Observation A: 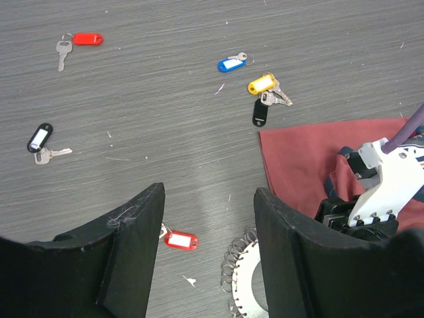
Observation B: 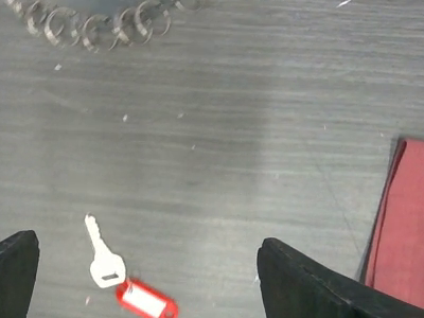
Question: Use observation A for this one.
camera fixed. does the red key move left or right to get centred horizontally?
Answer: right

